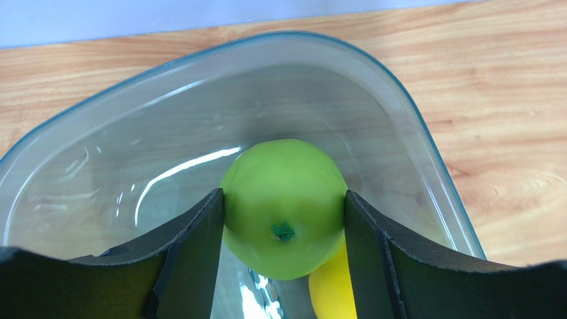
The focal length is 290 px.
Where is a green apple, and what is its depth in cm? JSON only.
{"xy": [285, 206], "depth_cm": 13.0}
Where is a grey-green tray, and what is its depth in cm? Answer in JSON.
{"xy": [413, 113], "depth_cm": 15.2}
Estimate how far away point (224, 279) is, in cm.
22.8
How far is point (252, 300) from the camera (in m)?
0.227
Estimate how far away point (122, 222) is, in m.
0.231
